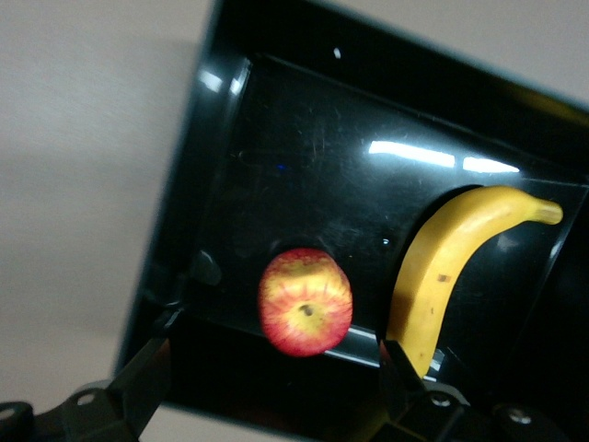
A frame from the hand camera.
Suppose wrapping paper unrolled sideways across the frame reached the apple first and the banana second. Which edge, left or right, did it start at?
Left
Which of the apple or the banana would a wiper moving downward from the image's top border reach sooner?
The banana
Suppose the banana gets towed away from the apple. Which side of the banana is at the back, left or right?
Left
